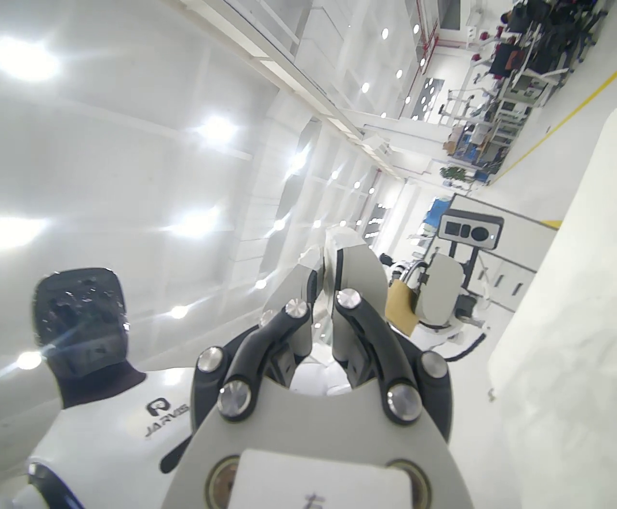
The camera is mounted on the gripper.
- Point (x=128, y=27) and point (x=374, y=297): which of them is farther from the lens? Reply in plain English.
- Farther: point (x=128, y=27)
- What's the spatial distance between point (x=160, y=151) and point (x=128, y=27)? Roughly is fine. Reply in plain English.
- My estimate is 1.3 metres.
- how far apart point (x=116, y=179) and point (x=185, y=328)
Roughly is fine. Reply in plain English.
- Just about 2.9 metres.
